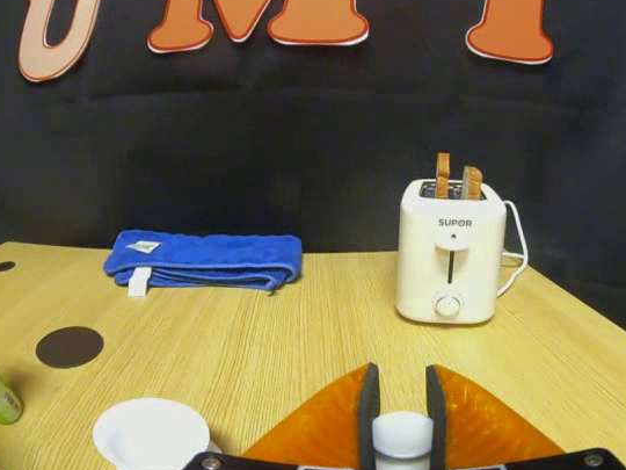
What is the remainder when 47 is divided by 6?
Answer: Five
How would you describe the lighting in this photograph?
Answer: Bright and fairly even
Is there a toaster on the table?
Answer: Yes, there is.
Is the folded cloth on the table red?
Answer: No, the folded cloth is blue.
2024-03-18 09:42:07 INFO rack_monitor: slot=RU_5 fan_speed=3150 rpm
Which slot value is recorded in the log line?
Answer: The recorded slot value is RU_5.
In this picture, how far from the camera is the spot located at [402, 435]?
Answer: About 0.100 metres
